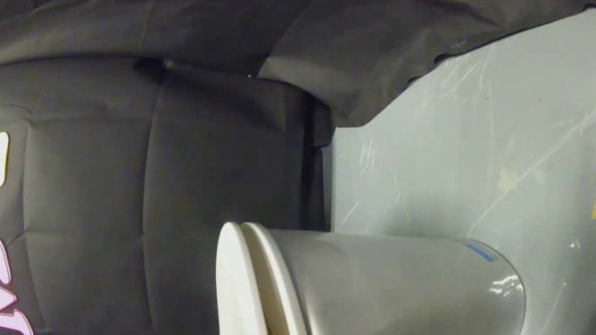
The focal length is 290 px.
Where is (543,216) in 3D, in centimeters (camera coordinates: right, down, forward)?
(31.3, 4.9, 27.3)

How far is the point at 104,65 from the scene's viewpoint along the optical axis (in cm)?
58.8

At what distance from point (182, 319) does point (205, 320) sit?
0.066 meters

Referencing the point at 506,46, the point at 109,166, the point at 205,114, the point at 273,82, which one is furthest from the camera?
the point at 273,82

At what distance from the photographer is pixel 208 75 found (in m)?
0.704

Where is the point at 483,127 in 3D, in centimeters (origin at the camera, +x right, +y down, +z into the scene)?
(28.5, -8.8, 39.4)

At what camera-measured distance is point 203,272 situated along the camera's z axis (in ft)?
2.196

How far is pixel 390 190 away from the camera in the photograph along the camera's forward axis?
1.953ft

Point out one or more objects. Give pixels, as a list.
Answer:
- white toilet [409, 298]

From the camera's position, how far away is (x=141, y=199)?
618mm

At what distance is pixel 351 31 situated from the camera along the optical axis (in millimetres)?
578

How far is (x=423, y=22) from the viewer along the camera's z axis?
0.482 m

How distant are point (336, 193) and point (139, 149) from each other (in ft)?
1.772

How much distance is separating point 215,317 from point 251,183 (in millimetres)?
432

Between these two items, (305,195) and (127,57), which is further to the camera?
(305,195)

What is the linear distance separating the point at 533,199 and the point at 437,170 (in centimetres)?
19.5

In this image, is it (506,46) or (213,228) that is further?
(213,228)

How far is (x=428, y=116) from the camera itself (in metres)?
0.514
